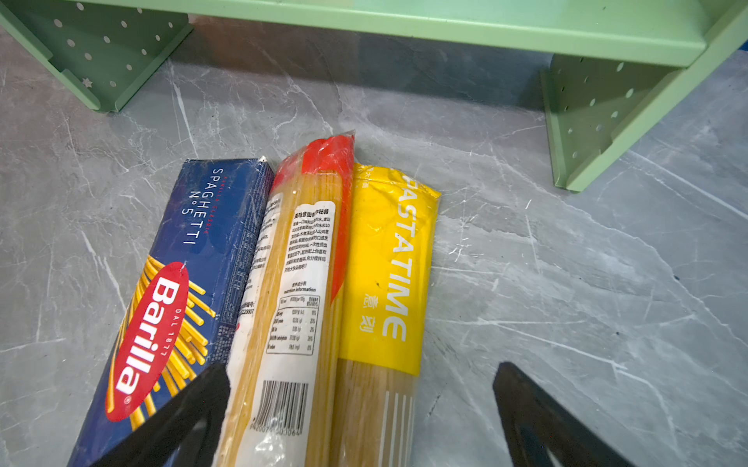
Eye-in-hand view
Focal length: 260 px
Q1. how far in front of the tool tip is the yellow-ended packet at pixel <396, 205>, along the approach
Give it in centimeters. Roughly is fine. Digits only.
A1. 13

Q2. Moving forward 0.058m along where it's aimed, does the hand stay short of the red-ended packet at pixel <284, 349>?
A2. No

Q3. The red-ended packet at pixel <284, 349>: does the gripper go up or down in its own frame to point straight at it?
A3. down

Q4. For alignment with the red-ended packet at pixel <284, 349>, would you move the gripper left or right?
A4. left

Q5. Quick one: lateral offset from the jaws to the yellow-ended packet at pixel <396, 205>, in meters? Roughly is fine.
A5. 0.03 right

